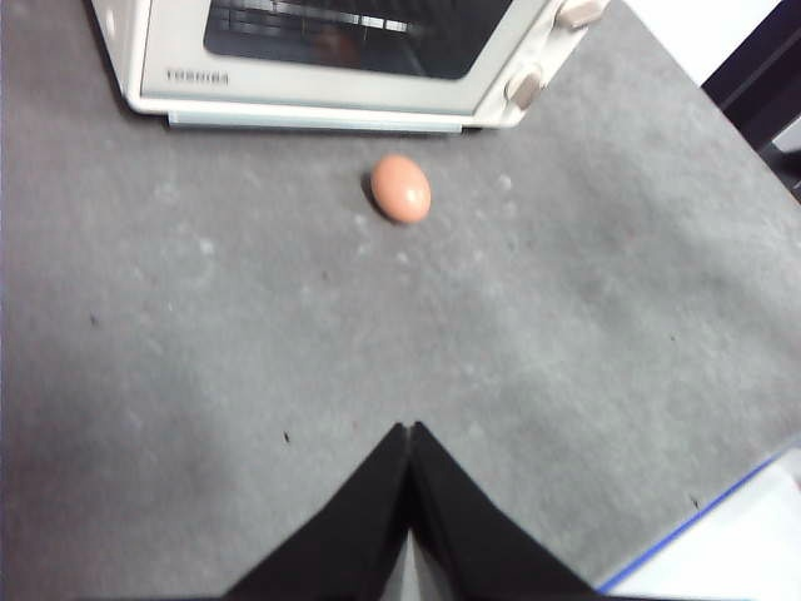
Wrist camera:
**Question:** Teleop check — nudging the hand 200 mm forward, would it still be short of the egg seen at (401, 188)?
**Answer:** yes

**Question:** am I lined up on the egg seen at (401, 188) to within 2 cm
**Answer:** yes

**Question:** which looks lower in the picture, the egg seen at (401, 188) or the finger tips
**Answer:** the finger tips

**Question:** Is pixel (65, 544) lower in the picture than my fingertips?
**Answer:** yes

